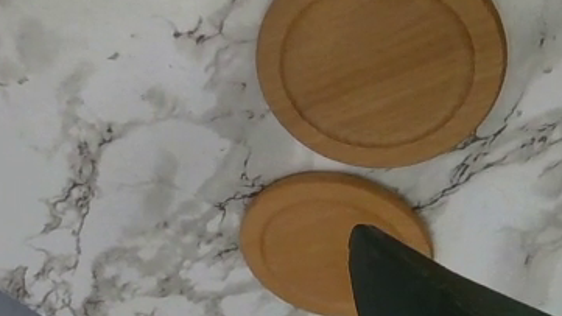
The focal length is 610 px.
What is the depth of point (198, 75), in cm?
26.1
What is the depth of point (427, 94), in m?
0.23
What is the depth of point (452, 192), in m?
0.26
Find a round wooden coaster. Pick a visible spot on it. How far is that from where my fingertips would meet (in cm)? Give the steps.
Where the fingertips would meet: pixel (167, 239), depth ≈ 14.9 cm
Round wooden coaster: pixel (382, 53), depth ≈ 22.4 cm
Ahead = object depth - fingertip depth = 22.4 - 14.9 = 7.5 cm
Right of the fingertips ≈ 7.6 cm
Down from the fingertips ≈ -5.9 cm
Distance = sqrt(ahead^2 + right^2 + down^2) = sqrt(7.5^2 + 7.6^2 + (-5.9)^2) = 12.2 cm
